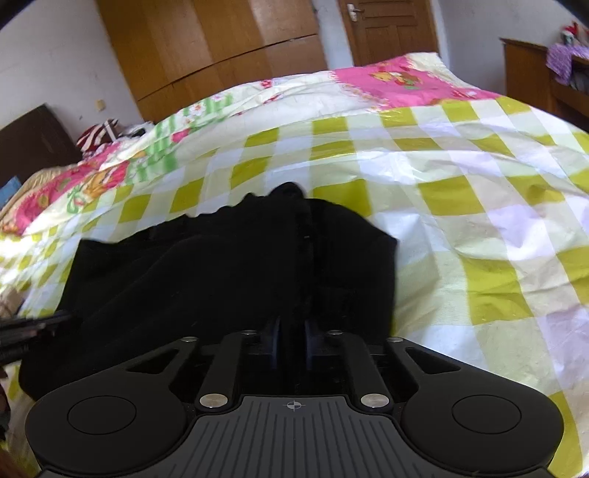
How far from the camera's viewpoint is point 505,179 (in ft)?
0.716

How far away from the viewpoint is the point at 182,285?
0.198 metres

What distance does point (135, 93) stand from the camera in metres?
1.777

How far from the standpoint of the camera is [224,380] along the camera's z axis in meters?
0.063

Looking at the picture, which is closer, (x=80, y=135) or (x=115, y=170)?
(x=115, y=170)

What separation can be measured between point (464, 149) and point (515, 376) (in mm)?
273

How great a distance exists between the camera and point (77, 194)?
58.5 cm

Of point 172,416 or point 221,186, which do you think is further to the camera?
point 221,186

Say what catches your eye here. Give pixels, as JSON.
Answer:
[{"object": "garment", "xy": [220, 265]}]

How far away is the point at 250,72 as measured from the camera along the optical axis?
173.0cm

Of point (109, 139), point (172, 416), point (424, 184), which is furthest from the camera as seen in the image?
point (109, 139)

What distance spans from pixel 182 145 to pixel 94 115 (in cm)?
174.3

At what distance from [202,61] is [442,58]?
7.130ft

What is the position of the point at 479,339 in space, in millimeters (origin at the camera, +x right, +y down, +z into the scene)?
(105, 49, 127)

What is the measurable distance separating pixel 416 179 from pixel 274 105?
0.342 m

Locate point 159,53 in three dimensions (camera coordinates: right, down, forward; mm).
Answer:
(-1090, -1610, 1552)

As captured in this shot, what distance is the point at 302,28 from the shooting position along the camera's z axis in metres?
1.489

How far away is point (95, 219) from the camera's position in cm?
41.1
